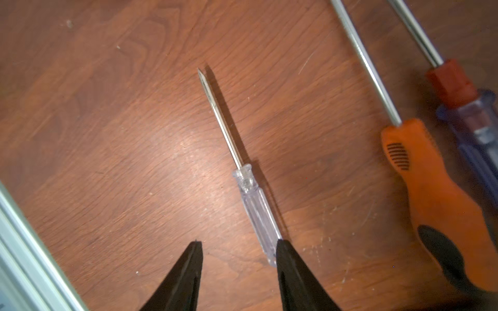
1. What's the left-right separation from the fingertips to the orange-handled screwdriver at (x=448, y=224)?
right: 10.6 cm
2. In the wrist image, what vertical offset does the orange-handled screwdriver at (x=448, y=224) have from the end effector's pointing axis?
up: 1.7 cm
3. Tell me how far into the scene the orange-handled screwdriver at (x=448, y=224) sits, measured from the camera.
9.0 cm
